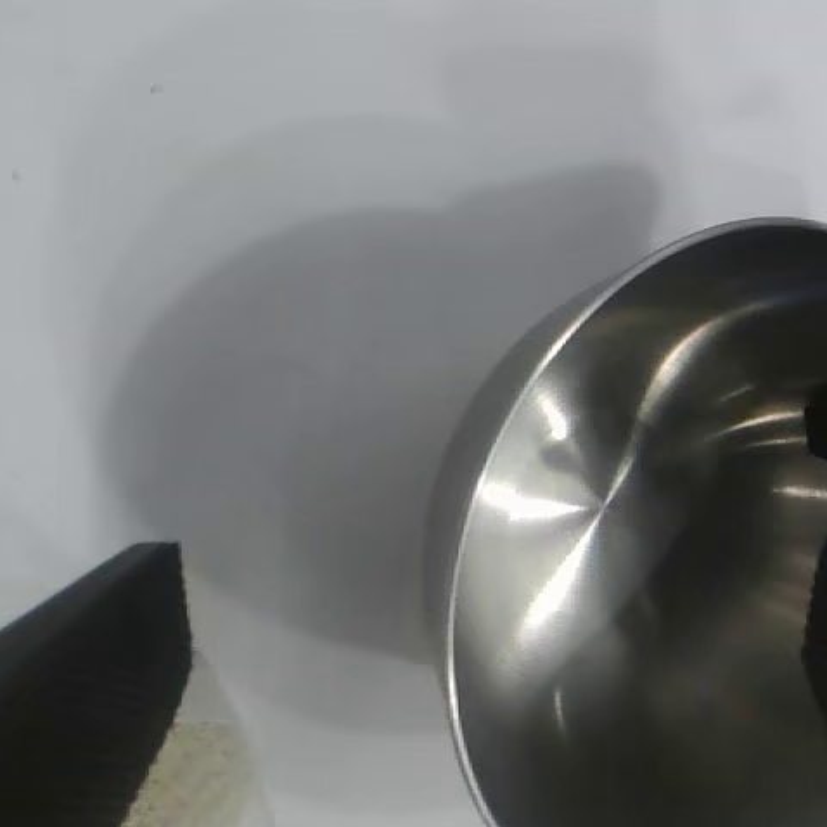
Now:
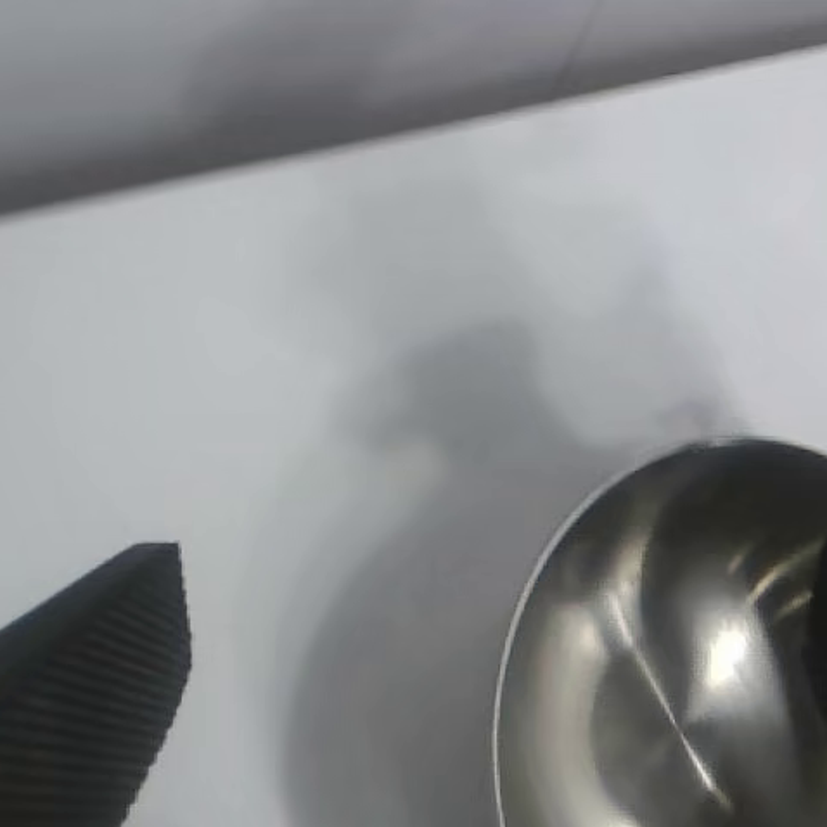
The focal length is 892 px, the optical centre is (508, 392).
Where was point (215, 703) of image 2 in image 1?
[102, 429]
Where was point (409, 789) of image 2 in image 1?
[302, 567]
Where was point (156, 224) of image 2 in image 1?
out of view
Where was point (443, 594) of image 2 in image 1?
[385, 374]
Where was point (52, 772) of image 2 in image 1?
on the gripper
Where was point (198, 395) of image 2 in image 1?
[143, 62]
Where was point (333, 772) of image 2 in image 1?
[223, 532]
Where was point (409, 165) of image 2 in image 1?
out of view
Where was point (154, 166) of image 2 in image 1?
out of view
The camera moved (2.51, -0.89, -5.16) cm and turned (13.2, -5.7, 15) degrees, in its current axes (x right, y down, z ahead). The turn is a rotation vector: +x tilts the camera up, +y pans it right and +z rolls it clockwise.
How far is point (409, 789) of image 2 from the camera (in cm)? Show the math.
In image 1: (302, 567)
Lens distortion: small
Without the rotation = (302, 567) rotated by (-13.2, 5.7, -15) degrees = (463, 828)
Parallax in x = 463 - 409 = 54 px
Pixels from centre = 463 - 508 = -45 px
Depth = (focal length * move right - pixels from centre * move ahead) / parallax = (892 * 2.51 - (-45) * (-5.16)) / 54 = (2238.92 - 232.2) / 54 = 2006.72 / 54 = 37.2 cm
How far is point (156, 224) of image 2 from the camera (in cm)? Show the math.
In image 1: out of view, so can't triangulate
Depth by eye ~ 40.8 cm
